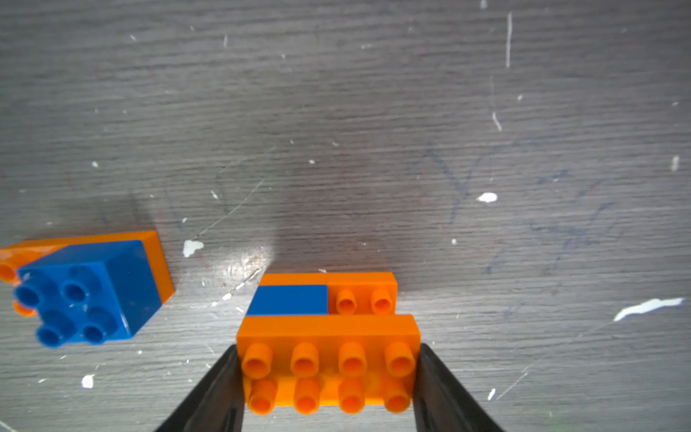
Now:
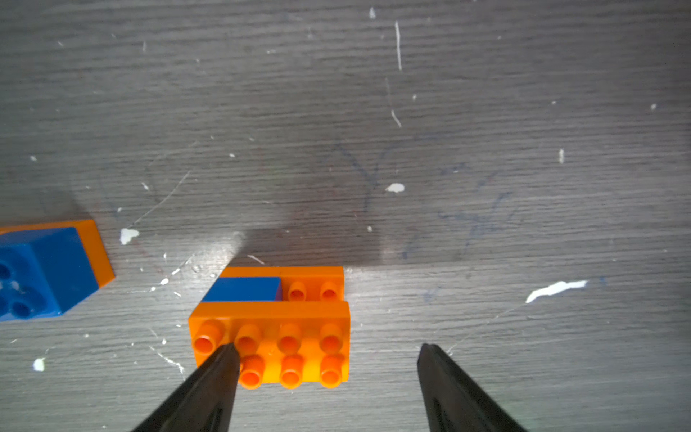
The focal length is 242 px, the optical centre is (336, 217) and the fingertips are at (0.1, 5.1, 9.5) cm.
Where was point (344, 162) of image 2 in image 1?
[435, 169]
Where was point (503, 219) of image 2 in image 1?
[601, 232]
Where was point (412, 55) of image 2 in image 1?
[523, 51]
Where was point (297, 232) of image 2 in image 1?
[374, 245]
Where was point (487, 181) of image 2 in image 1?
[589, 190]
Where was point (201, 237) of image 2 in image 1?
[270, 249]
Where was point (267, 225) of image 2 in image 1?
[343, 237]
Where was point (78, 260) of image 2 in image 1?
[143, 277]
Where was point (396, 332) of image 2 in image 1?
[470, 350]
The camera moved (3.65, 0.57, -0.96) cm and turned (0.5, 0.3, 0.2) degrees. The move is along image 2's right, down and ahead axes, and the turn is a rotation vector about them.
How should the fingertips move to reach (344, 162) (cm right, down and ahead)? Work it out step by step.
In image 1: (435, 169)
Lens distortion: small
With the camera's turn undone = (435, 169) rotated by (-0.5, -0.3, -0.2) degrees = (433, 171)
Parallax in x = 433 - 344 = 89 px
Pixels from centre = 433 - 336 = 97 px
Depth = (focal length * move right - pixels from centre * move ahead) / parallax = (242 * 3.65 - 97 * (-0.96)) / 89 = (883.3 - (-93.12)) / 89 = 976.42 / 89 = 11.0 cm
Right of the camera ≈ 0.4 cm
Down from the camera ≈ -2.3 cm
From the fingertips = (right, down, depth) - fingertips = (0.4, -2.3, 11.0) - (0.1, 5.1, 9.5) = (0.3, -7.4, 1.5) cm
If I closed now, would that point be between the fingertips? no
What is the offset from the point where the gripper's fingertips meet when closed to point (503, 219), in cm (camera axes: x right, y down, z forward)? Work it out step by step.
In image 1: (601, 232)
Lens distortion: small
With the camera's turn undone = (601, 232) rotated by (-0.5, -0.3, -0.2) degrees = (598, 233)
Parallax in x = 598 - 503 = 95 px
Pixels from centre = 598 - 336 = 262 px
Depth = (focal length * move right - pixels from centre * move ahead) / parallax = (242 * 3.65 - 262 * (-0.96)) / 95 = (883.3 - (-251.52)) / 95 = 1134.82 / 95 = 11.9 cm
Right of the camera = (x - centre x) * depth / focal length = (503 - 336) * 11.9 / 242 = 8.2 cm
Down from the camera = (y - centre y) * depth / focal length = (219 - 217) * 11.9 / 242 = 0.1 cm
From the fingertips = (right, down, depth) - fingertips = (8.2, 0.1, 11.9) - (0.1, 5.1, 9.5) = (8.1, -5.0, 2.4) cm
If I closed now, would that point be between the fingertips? no
